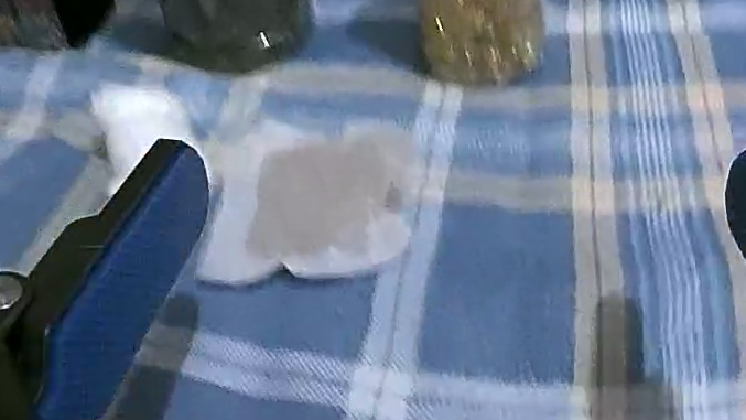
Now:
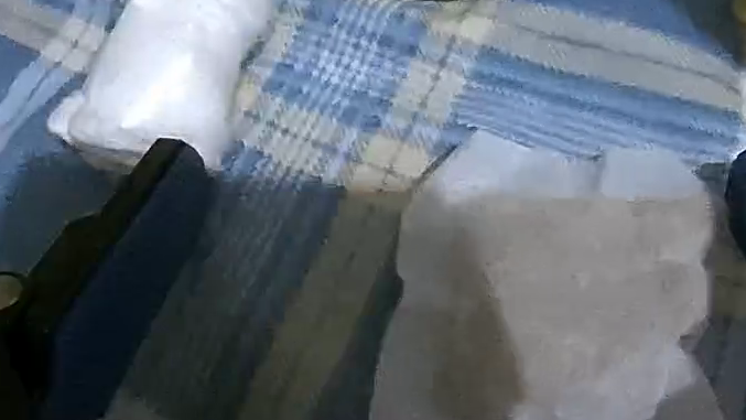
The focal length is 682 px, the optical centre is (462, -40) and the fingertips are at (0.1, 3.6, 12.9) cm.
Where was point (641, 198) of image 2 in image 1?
[359, 142]
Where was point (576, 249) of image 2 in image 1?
[320, 169]
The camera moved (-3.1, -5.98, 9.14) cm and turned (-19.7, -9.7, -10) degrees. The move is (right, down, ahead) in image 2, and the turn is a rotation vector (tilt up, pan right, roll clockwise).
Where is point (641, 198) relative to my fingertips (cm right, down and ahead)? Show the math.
Same point in image 1: (359, 142)
Lens distortion: significant, but it mostly cancels in the depth
Without the rotation = (359, 142) rotated by (19.7, 9.7, 10) degrees = (468, -107)
Disparity in y = -107 − 198 = -305 px
Pixels from centre = -107 − (-40) = -67 px
Depth = (focal length × move down − pixels from centre × move ahead) ÷ disparity = (682 × (-5.98) − (-67) × 9.14) ÷ (-305) = (-4078.36 − (-612.38)) ÷ (-305) = -3465.98 ÷ (-305) = 11.4 cm
Right of the camera ≈ 3.2 cm
Down from the camera ≈ 4.3 cm
Offset = (right, down, depth) − fingertips = (3.2, 4.3, 11.4) − (0.1, 3.6, 12.9) = (3.1, 0.7, -1.5) cm
If I closed now, would that point be between the fingertips? maybe
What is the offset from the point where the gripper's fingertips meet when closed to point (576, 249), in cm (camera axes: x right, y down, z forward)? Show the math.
Same point in image 1: (320, 169)
Lens distortion: significant, but it mostly cancels in the depth
Without the rotation = (320, 169) rotated by (19.7, 9.7, 10) degrees = (429, -89)
Disparity in y = -89 − 249 = -338 px
Pixels from centre = -89 − (-40) = -49 px
Depth = (focal length × move down − pixels from centre × move ahead) ÷ disparity = (682 × (-5.98) − (-49) × 9.14) ÷ (-338) = (-4078.36 − (-447.86)) ÷ (-338) = -3630.5 ÷ (-338) = 10.7 cm
Right of the camera ≈ 1.9 cm
Down from the camera ≈ 4.9 cm
Offset = (right, down, depth) − fingertips = (1.9, 4.9, 10.7) − (0.1, 3.6, 12.9) = (1.8, 1.3, -2.2) cm
If I closed now, would that point be between the fingertips? yes
